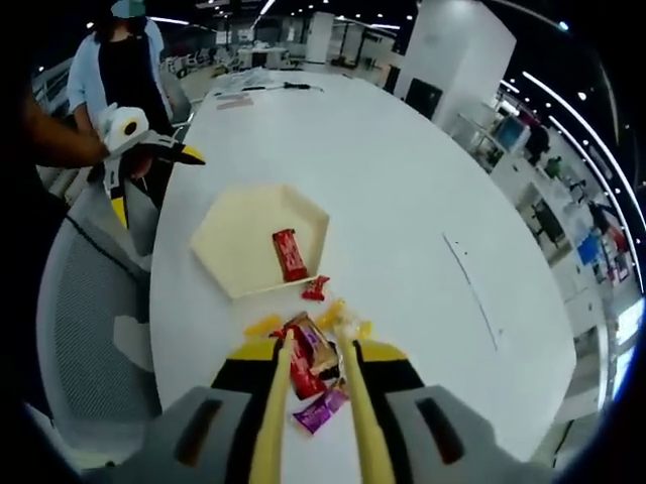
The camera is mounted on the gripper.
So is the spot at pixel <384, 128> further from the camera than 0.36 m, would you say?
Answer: yep
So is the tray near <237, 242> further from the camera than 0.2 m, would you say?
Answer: yep
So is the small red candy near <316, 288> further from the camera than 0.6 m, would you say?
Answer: nope
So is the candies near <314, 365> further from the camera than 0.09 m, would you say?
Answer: yep
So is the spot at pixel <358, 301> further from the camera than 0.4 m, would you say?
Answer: nope
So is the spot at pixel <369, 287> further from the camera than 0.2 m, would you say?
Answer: yep
